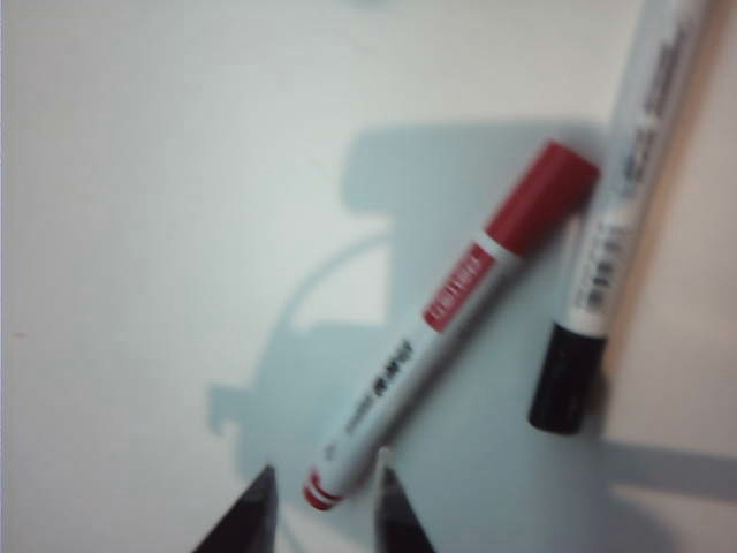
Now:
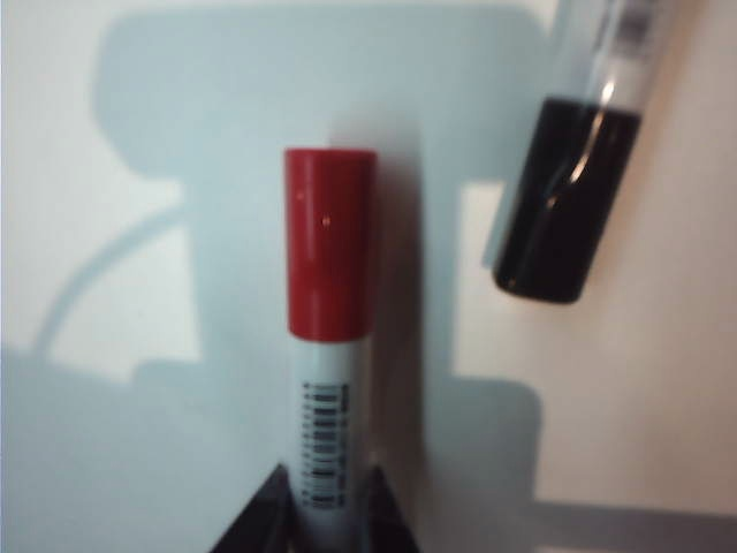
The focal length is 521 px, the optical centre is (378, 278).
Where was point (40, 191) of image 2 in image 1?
[285, 344]
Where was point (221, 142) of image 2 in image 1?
[383, 326]
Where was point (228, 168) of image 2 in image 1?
[386, 340]
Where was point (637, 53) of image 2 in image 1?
[597, 313]
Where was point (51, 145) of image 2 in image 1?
[294, 322]
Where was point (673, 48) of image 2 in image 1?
[631, 299]
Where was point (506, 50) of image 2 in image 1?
[538, 292]
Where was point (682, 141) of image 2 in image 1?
[642, 347]
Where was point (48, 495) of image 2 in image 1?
hidden
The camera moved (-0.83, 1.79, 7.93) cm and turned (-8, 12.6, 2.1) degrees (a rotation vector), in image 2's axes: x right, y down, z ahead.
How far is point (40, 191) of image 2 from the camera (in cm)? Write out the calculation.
Same point in image 1: (285, 344)
Lens distortion: small
Without the rotation = (285, 344) rotated by (8, -12.6, -2.1) degrees = (162, 278)
Parallax in x = 162 − 40 = 122 px
Pixels from centre = 162 − 378 = -216 px
Depth = (focal length × move right − pixels from centre × move ahead) ÷ parallax = (521 × (-0.83) − (-216) × 7.93) ÷ 122 = (-432.43 − (-1712.88)) ÷ 122 = 1280.45 ÷ 122 = 10.5 cm
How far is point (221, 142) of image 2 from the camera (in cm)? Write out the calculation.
Same point in image 1: (383, 326)
Lens distortion: small
Without the rotation = (383, 326) rotated by (8, -12.6, -2.1) degrees = (267, 255)
Parallax in y = 255 − 142 = 113 px
Pixels from centre = 255 − 278 = -23 px
Depth = (focal length × move down − pixels from centre × move ahead) ÷ parallax = (521 × 1.79 − (-23) × 7.93) ÷ 113 = (932.59 − (-182.39)) ÷ 113 = 1114.98 ÷ 113 = 9.9 cm
